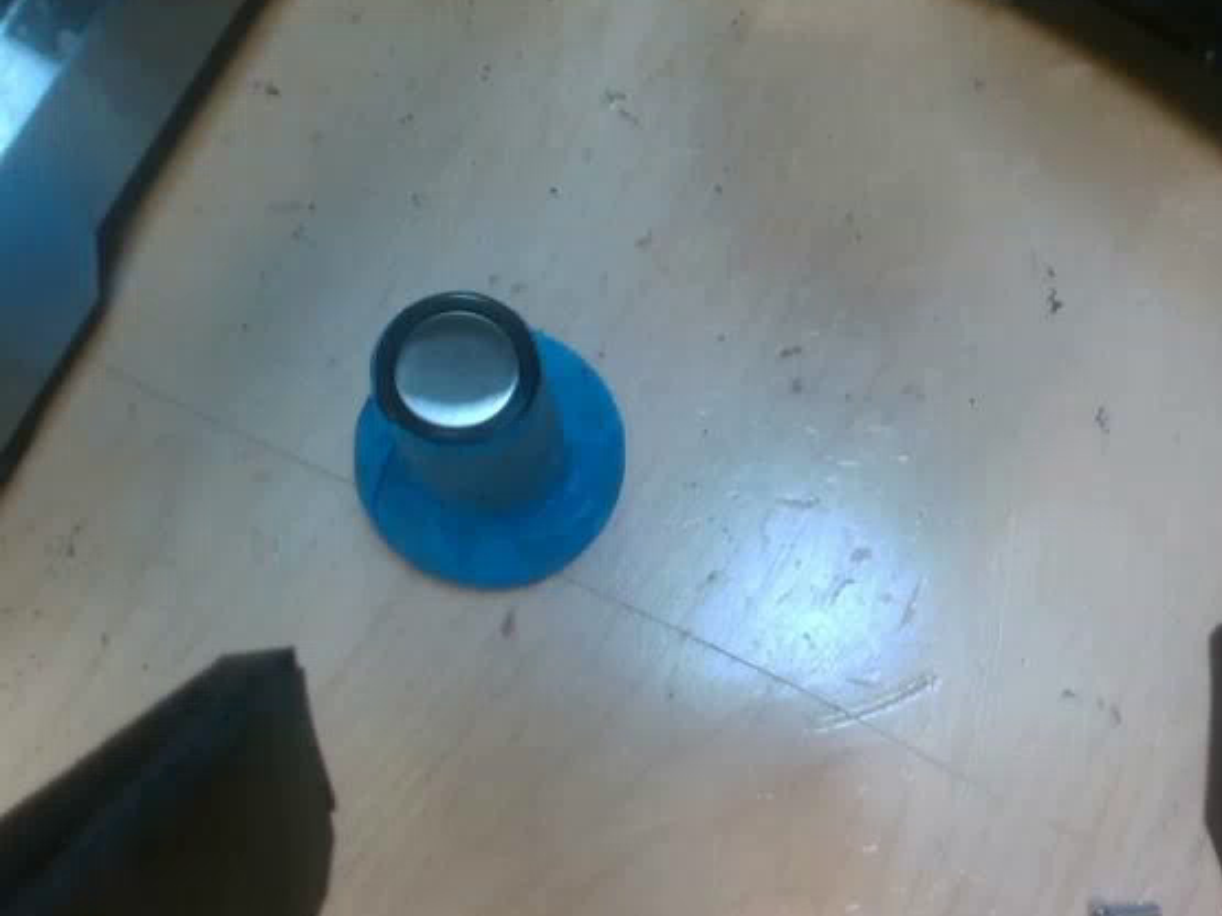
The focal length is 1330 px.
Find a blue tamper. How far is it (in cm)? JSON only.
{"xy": [492, 439], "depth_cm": 19.5}
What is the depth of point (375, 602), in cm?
25.6
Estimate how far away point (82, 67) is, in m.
0.223
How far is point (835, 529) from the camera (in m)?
0.266
